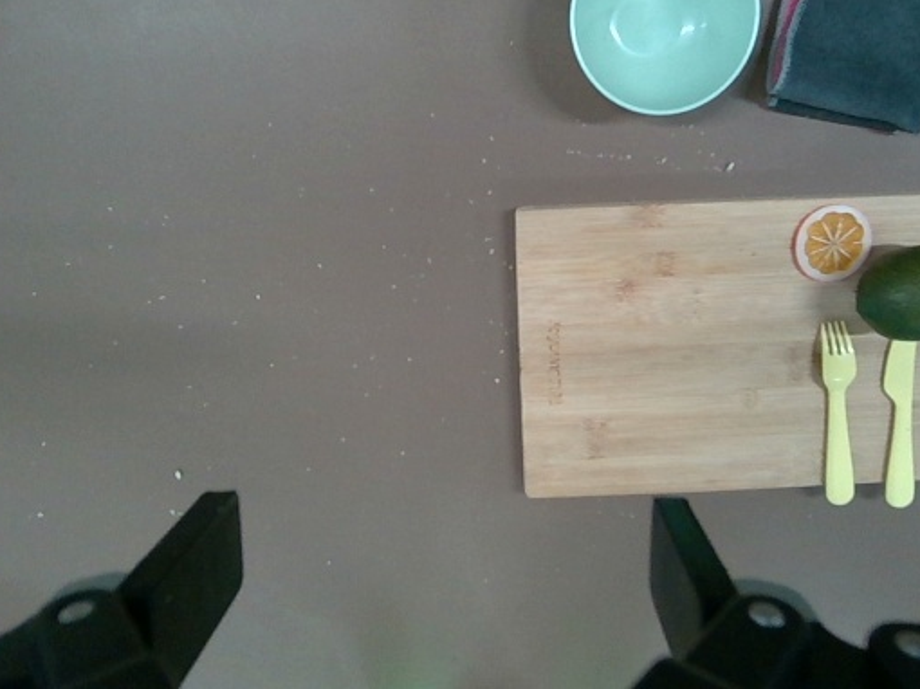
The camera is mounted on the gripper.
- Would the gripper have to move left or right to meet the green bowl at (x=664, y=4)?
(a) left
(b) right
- b
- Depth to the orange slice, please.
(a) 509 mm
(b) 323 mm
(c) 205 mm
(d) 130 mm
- a
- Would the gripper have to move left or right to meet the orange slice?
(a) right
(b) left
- a
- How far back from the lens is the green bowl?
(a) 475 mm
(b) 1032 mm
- a
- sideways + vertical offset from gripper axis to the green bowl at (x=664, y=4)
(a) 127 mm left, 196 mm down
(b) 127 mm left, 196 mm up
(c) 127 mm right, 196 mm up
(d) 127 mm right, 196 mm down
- c
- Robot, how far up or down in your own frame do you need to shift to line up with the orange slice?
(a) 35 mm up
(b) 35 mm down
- a
